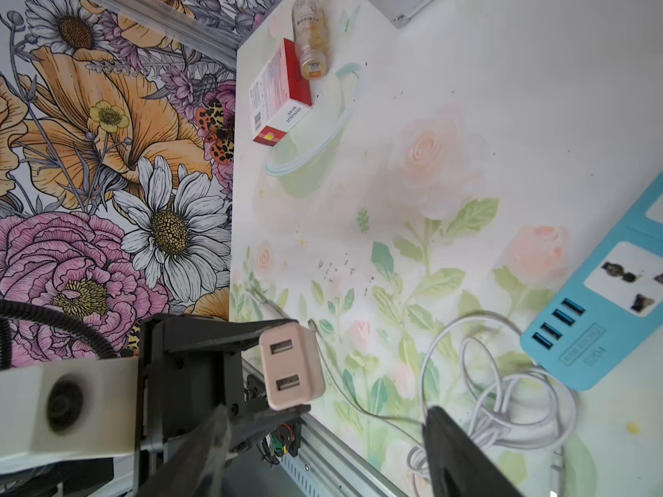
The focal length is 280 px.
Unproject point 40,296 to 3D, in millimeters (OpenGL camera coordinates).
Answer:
(-577, -88, -536)

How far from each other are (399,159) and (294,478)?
0.539 meters

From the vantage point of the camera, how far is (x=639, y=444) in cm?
19.9

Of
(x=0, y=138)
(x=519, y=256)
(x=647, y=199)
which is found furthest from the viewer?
(x=0, y=138)

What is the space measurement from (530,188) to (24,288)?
823 mm

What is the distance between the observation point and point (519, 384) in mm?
253

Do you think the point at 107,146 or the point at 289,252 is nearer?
the point at 289,252

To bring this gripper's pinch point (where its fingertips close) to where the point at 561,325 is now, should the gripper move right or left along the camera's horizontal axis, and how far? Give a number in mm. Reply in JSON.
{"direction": "right", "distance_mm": 174}

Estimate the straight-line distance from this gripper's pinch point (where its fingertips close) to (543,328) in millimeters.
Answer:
209

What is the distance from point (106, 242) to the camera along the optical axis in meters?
0.601

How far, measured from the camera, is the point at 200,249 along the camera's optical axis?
0.725 meters

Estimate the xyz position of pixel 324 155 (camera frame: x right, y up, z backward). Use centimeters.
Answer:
(-1.3, 14.0, -46.2)

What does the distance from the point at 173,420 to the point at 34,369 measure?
0.250 ft

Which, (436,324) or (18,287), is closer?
(436,324)

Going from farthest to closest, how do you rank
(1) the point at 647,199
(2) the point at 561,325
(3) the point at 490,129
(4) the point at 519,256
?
(3) the point at 490,129, (4) the point at 519,256, (2) the point at 561,325, (1) the point at 647,199

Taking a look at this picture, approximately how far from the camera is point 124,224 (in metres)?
0.621

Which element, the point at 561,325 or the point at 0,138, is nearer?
the point at 561,325

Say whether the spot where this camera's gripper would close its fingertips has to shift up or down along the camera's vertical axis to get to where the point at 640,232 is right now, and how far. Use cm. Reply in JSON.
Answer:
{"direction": "up", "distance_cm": 6.4}

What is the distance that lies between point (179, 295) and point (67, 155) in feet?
1.150

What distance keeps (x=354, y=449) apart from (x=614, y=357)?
1.100 feet

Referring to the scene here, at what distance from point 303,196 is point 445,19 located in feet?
0.968

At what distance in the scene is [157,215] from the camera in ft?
2.170

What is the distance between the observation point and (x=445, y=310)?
12.00 inches

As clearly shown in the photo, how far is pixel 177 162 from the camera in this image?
0.684m

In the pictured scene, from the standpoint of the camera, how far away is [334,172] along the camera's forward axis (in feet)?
1.452

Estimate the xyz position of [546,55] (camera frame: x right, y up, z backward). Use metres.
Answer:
(0.184, 0.154, -0.248)

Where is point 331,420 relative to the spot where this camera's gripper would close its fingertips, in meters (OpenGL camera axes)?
(0.001, -0.203, -0.343)
